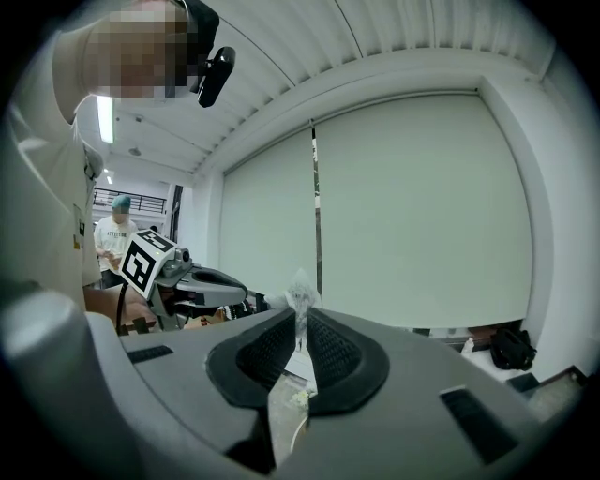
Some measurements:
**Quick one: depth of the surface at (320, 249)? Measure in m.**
Roughly 1.205 m from the viewpoint.

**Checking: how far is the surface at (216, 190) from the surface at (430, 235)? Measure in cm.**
Roughly 280.0 cm in a straight line.

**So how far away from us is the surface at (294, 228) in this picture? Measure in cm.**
Looks like 134.3 cm.

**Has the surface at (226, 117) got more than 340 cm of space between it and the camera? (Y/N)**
N

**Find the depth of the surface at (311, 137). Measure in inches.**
Estimated at 51.3 in.

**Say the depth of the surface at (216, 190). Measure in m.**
The camera is 2.117 m from the surface at (216, 190).

